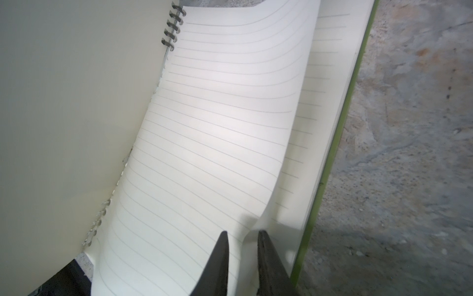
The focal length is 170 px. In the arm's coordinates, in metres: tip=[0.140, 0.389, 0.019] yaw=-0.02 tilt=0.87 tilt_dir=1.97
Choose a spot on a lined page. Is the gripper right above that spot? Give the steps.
Lined page: at (197, 182)
Going straight down, the gripper lands at: (250, 237)
Gap right in the picture ≈ -0.041 m
Gap up in the picture ≈ 0.033 m
Picture right, in the arm's axes = (cos(yaw), sin(yaw)) = (cos(-0.02), sin(-0.02)) = (1.000, -0.020)
Picture up, in the arm's axes = (-sin(yaw), cos(yaw)) = (0.020, 1.000)
Move = gap right · picture right + gap up · picture up = -0.041 · (1.000, -0.020) + 0.033 · (0.020, 1.000) = (-0.040, 0.034) m
New position = tip + move = (0.140, 0.389) + (-0.040, 0.034) = (0.100, 0.423) m
Distance to move = √((-0.040)² + 0.034²) = 0.052 m
Lined up (within 0.02 m)? 0.052 ≥ 0.02, so no
